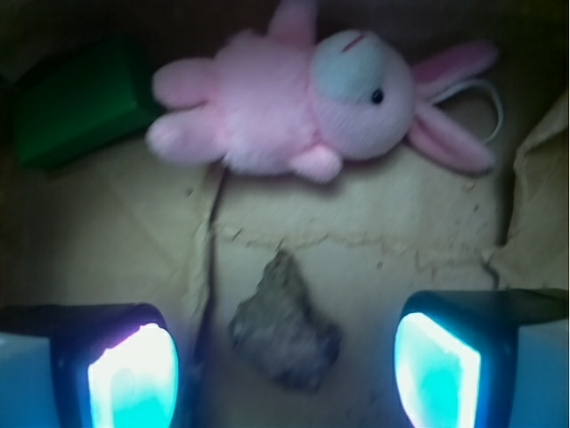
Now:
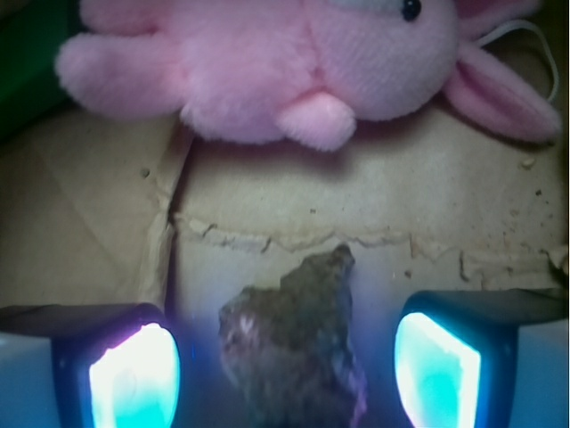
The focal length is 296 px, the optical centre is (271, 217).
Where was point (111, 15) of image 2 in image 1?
[178, 94]
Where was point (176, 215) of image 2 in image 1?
[214, 223]
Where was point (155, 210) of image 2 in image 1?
[199, 220]
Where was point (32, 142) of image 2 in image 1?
[94, 165]
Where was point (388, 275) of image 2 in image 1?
[366, 265]
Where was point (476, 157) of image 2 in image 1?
[431, 182]
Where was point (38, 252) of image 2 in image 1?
[106, 251]
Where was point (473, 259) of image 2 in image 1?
[426, 255]
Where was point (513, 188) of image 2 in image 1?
[457, 204]
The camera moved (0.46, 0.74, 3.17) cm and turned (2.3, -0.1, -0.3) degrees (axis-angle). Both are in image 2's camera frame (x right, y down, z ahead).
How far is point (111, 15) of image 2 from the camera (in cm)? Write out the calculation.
Match in image 1: (178, 94)
Lens distortion: too large to triangulate
Depth by eye ≈ 5.4 cm
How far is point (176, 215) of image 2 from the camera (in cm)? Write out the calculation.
Match in image 1: (214, 223)
Lens distortion: small
Without the rotation = (214, 223) rotated by (-2.3, 0.1, 0.3) degrees = (214, 235)
Shift in x = 214 - 176 = 38 px
Pixels from centre = 214 - 271 = -57 px
Depth = (focal length × move right - pixels from centre × move ahead) / shift = (296 × 0.46 - (-57) × 3.17) / 38 = (136.16 - (-180.69)) / 38 = 316.85 / 38 = 8.3 cm
